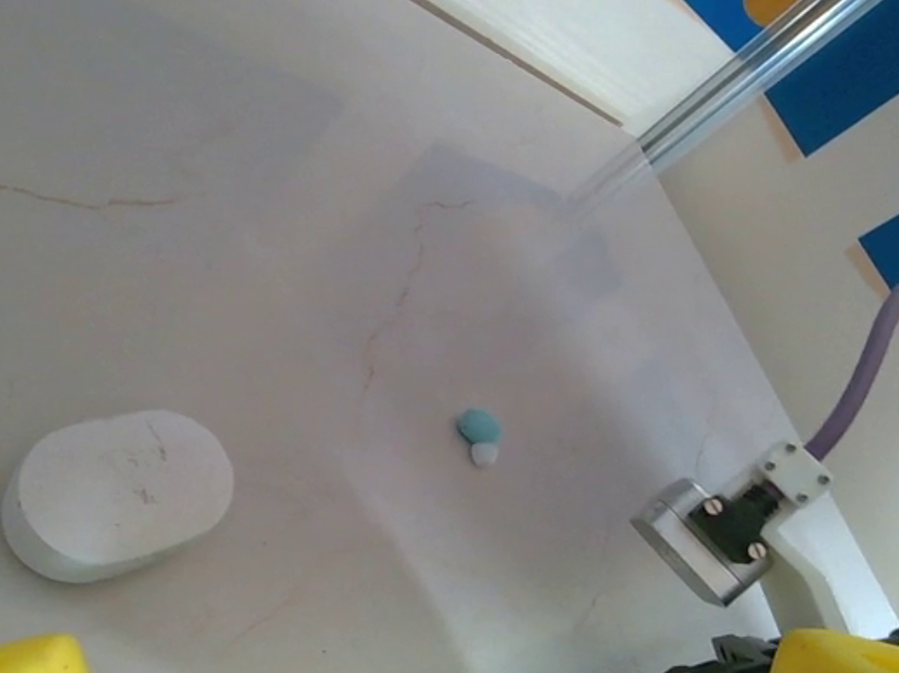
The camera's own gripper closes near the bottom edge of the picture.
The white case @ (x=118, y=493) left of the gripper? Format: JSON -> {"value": true}
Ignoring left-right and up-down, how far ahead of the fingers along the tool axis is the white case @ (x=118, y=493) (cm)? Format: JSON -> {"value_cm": 7.9}
